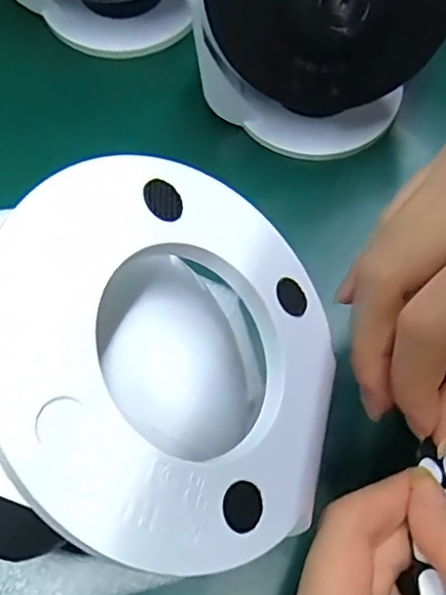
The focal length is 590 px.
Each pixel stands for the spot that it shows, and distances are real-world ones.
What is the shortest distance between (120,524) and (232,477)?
2.6cm

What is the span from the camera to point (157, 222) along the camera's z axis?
5.06 inches

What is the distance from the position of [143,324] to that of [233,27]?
0.472 feet

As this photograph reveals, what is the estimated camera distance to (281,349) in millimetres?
141

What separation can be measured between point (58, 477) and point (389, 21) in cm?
20.4

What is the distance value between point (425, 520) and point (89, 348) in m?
0.093

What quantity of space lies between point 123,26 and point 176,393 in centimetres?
23.3

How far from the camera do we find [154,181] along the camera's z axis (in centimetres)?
13.2

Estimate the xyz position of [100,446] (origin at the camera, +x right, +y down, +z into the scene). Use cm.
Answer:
(-2.0, 2.6, 10.5)

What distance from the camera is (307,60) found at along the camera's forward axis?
0.771 ft

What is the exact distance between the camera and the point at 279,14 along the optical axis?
22.3cm

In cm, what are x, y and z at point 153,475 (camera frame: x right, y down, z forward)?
(-1.2, 3.2, 10.9)

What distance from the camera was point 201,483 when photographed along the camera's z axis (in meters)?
0.114

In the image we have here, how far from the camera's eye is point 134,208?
127mm

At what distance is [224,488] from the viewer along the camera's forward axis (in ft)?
0.383

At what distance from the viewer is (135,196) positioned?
128 mm

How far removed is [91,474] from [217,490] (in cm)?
2.6

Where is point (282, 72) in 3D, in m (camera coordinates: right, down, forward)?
(0.025, -0.090, 0.239)
